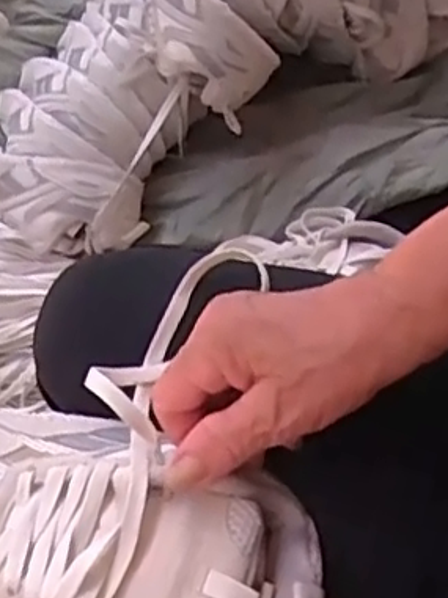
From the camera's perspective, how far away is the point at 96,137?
880 mm

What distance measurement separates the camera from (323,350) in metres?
0.34

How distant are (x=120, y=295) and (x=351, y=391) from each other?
0.648 ft

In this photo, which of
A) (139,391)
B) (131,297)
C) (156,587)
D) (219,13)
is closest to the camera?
(156,587)

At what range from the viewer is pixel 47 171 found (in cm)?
85.4

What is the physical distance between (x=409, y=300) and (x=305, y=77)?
30.82 inches

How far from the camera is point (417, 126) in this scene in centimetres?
94.5

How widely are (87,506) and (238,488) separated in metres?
0.07

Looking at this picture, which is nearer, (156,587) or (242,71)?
(156,587)

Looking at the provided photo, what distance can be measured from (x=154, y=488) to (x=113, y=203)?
0.53 meters

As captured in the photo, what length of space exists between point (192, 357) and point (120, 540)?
0.08 m

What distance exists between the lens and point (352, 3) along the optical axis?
35.92 inches

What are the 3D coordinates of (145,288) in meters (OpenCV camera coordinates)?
(-0.046, -0.006, 0.509)

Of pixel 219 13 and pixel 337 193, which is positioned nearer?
pixel 219 13

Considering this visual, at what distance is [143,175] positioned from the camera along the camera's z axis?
0.95 metres

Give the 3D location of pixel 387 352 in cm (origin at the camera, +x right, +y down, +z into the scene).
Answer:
(6.1, 2.0, 33.8)

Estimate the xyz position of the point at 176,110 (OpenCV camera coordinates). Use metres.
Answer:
(-0.050, -0.200, 0.934)

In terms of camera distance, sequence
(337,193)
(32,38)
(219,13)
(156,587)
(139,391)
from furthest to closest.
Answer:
(32,38), (337,193), (219,13), (139,391), (156,587)

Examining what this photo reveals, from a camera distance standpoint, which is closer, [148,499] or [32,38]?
[148,499]

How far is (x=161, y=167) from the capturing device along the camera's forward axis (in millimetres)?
976

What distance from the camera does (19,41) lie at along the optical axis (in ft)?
3.54

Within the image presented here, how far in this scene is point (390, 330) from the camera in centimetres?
33.6

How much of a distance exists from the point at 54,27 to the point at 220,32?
1.052 ft
